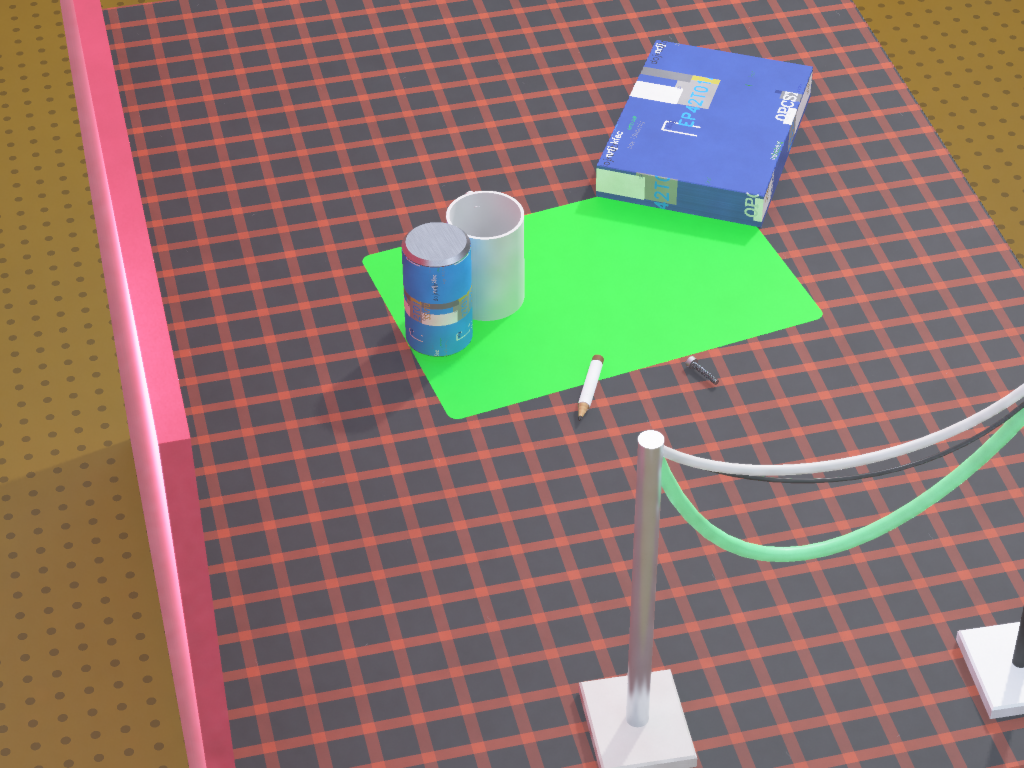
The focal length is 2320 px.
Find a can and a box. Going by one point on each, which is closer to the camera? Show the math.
Can: at (437, 289), depth ≈ 220.6 cm
Box: at (705, 133), depth ≈ 246.7 cm
Comparison: 220.6 < 246.7
Closer to the camera: can
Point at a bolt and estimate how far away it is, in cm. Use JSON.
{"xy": [700, 369], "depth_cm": 224.3}
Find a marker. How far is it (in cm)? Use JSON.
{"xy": [590, 384], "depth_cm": 222.2}
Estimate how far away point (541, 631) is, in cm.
200.8
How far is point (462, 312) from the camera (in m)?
2.239
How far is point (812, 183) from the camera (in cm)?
247.1
